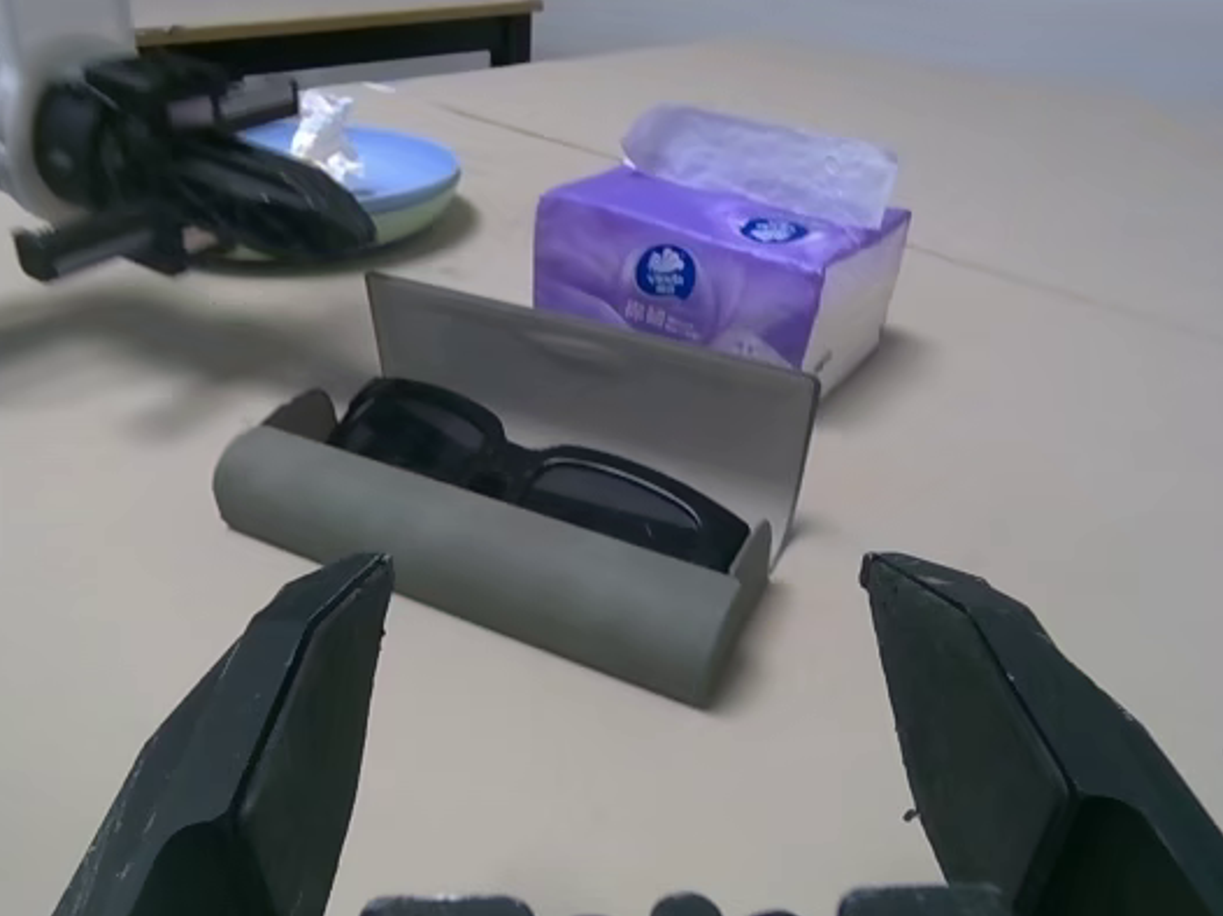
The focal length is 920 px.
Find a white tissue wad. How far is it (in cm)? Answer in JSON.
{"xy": [780, 166], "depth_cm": 34.6}
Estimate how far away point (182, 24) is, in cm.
114.6
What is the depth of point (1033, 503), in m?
0.301
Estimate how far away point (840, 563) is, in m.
0.270
